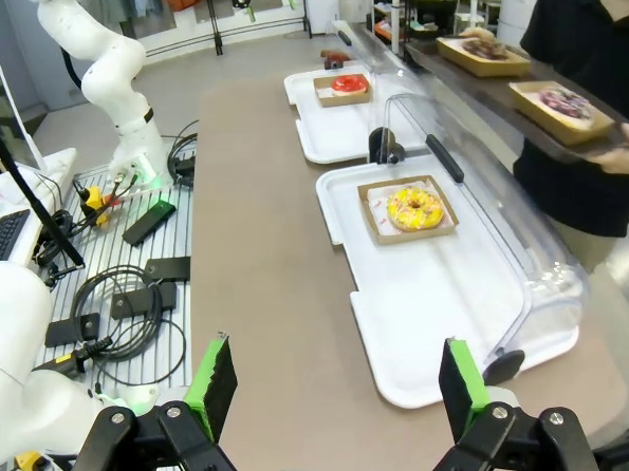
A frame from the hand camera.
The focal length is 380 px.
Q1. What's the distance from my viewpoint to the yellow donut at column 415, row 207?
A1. Depth: 63.4 cm.

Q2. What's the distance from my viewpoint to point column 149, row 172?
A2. Depth: 101.4 cm.

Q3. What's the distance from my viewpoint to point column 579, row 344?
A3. Depth: 45.3 cm.

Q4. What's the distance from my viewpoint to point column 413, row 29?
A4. Depth: 297.7 cm.

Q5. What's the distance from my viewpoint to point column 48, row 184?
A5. Depth: 98.6 cm.

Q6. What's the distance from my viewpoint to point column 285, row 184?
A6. Depth: 74.6 cm.

